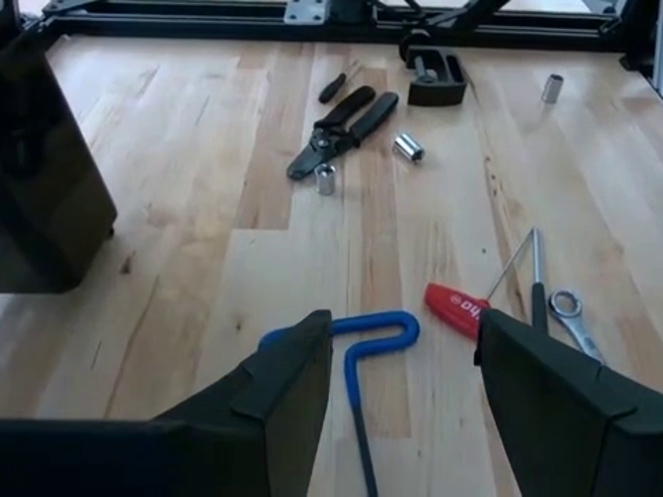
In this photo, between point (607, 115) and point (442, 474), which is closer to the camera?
point (442, 474)

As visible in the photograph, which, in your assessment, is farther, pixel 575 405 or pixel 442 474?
pixel 442 474

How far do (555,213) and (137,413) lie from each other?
0.341m

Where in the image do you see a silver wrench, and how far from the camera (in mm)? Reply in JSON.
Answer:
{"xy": [569, 312], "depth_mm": 298}

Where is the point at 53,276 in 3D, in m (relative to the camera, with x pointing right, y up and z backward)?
(-0.164, -0.017, -0.277)

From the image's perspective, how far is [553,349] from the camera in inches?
3.05

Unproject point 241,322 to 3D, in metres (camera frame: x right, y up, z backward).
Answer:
(-0.060, -0.049, -0.305)

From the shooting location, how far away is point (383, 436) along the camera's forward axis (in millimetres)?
251

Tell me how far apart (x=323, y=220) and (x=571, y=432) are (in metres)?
0.308

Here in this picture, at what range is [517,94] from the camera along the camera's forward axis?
0.485 metres

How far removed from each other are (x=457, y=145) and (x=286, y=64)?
236 mm

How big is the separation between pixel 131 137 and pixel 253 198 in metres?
0.153

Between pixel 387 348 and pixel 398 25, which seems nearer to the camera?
pixel 387 348

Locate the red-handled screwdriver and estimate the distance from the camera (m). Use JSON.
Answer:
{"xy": [456, 305], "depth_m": 0.291}

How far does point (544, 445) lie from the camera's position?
0.071 metres

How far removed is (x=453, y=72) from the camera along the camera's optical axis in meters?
0.477

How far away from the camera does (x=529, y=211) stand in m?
0.366

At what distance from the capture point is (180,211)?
1.232ft

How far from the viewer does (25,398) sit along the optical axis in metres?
0.275
